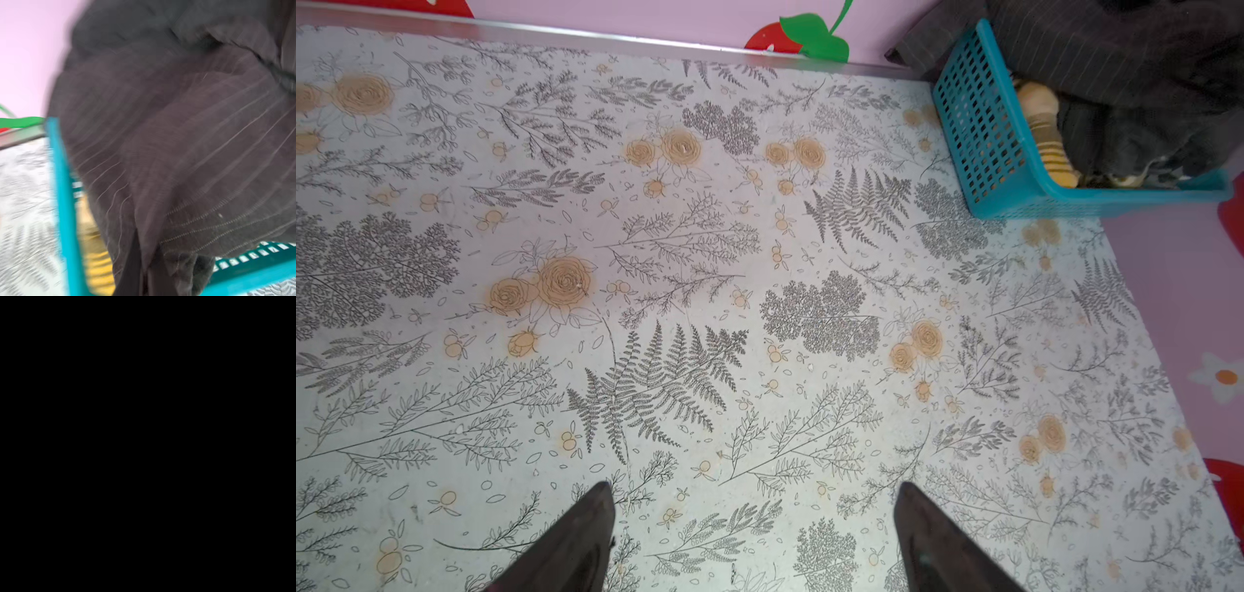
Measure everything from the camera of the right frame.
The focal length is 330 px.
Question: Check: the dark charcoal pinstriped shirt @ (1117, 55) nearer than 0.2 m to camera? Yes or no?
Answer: No.

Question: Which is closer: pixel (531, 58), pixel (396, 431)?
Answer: Pixel (396, 431).

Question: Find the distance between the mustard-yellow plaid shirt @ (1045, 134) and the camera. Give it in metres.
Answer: 0.332 m.

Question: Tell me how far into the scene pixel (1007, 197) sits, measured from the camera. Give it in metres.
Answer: 0.370 m.

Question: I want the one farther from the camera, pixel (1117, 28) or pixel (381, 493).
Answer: Pixel (1117, 28).

